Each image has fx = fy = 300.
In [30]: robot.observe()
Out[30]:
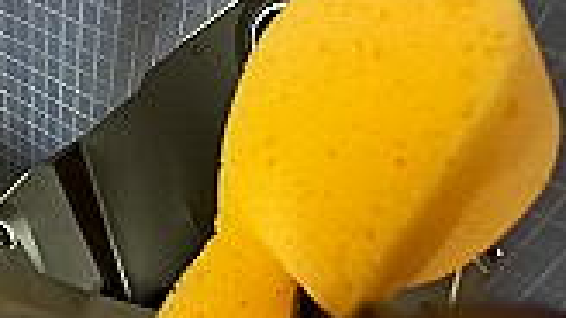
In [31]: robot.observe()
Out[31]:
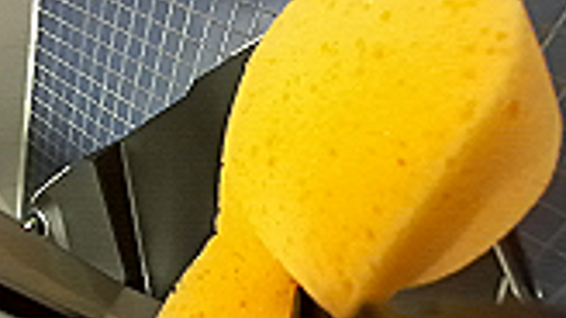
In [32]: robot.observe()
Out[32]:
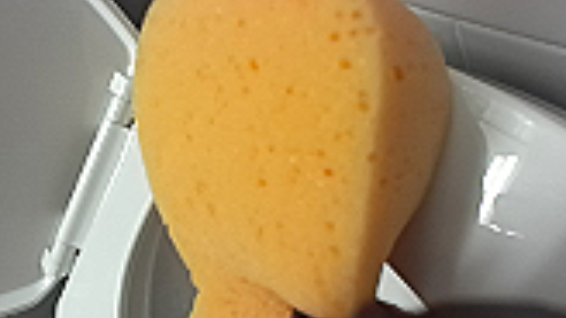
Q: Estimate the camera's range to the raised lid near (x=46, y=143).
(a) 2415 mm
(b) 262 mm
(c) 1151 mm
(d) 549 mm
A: (b)
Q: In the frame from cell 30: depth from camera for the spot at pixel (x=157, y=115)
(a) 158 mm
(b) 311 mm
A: (b)
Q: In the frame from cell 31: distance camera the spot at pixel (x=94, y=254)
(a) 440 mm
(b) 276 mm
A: (a)
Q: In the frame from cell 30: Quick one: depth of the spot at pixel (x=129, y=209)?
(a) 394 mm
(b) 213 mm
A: (a)
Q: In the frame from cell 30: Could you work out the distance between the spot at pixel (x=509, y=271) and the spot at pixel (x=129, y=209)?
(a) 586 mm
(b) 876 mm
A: (a)
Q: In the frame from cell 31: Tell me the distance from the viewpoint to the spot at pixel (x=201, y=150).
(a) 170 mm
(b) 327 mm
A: (b)
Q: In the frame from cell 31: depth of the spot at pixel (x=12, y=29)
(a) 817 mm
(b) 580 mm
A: (a)
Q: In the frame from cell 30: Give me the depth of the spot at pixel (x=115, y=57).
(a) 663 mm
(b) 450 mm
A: (a)
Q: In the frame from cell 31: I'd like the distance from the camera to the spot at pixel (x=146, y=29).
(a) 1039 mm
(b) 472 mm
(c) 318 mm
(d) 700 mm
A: (d)
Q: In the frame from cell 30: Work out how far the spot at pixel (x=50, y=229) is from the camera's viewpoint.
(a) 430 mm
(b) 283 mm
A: (a)
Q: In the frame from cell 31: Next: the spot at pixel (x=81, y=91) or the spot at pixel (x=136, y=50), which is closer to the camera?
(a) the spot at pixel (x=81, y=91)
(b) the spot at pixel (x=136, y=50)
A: (b)
